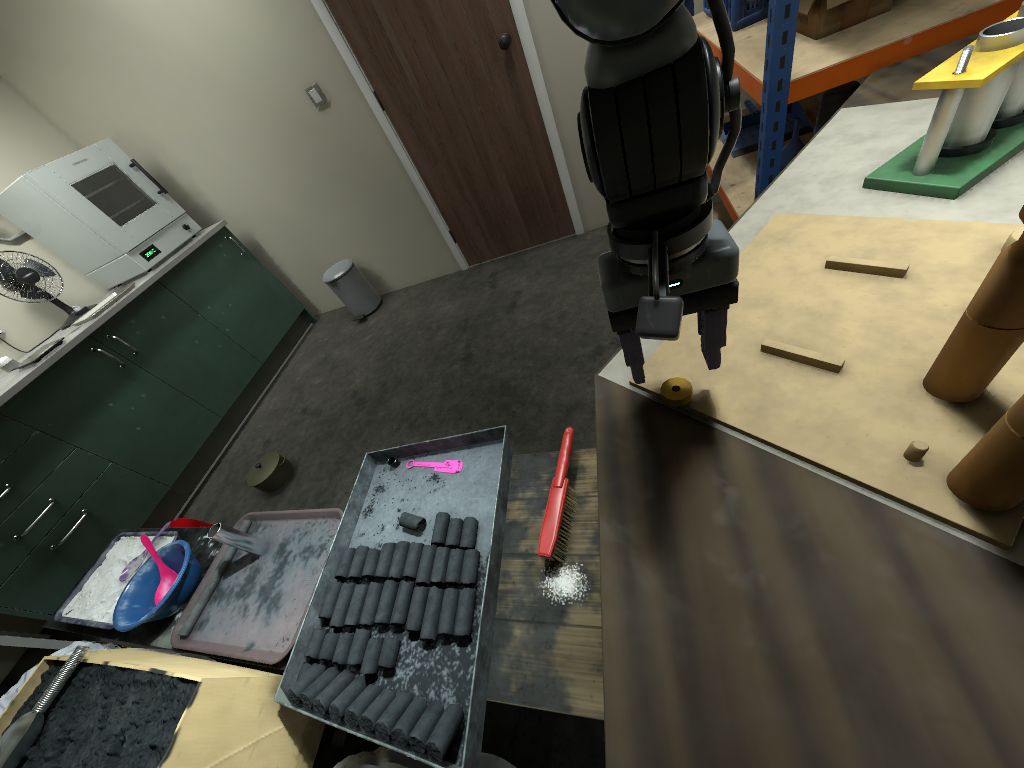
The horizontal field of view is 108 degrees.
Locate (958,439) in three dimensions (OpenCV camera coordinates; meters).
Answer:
(0.351, 0.044, 0.290)

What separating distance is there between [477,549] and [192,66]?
2.816 meters

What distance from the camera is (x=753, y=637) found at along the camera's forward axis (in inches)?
10.62

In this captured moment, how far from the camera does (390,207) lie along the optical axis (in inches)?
94.39

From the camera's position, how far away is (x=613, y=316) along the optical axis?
0.985 ft

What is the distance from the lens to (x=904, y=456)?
0.971 ft

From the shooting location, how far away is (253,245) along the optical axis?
2749 millimetres

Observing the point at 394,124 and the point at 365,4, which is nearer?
the point at 365,4

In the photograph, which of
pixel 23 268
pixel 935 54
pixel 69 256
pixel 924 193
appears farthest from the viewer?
pixel 69 256

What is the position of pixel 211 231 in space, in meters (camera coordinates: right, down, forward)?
(-1.949, -0.989, 2.397)

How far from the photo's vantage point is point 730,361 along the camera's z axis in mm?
412

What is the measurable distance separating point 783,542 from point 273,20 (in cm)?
272.2

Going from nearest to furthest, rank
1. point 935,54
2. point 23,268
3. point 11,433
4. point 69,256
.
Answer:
point 935,54, point 11,433, point 23,268, point 69,256

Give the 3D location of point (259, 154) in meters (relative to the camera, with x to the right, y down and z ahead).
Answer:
(-1.531, -1.391, 2.240)

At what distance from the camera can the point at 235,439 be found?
2.393m

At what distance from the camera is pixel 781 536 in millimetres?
301

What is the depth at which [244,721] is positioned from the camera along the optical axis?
686 millimetres

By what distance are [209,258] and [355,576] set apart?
100.47 inches

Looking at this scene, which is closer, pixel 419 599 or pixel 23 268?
pixel 419 599

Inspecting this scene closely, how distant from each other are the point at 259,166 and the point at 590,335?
7.572ft

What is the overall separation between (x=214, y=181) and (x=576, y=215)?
7.723ft

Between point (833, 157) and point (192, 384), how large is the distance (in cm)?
292.2

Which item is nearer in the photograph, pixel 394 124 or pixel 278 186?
pixel 394 124
